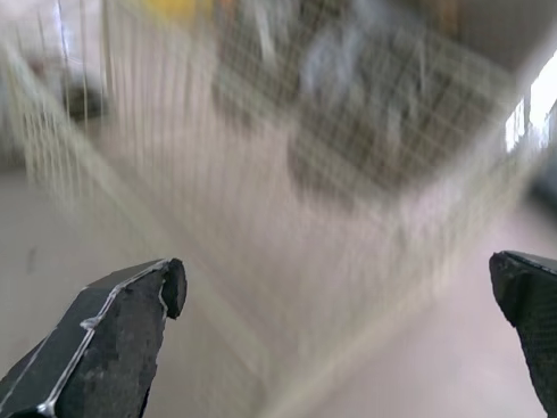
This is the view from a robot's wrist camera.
Range to the surface at column 60, row 365? Answer: Approximately 2.4 inches
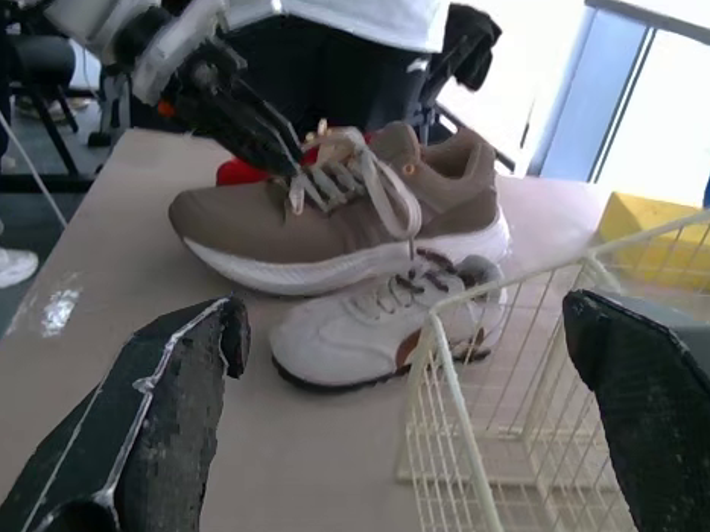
Range to the surface at column 611, row 430? Answer: Approximately 3.5 inches
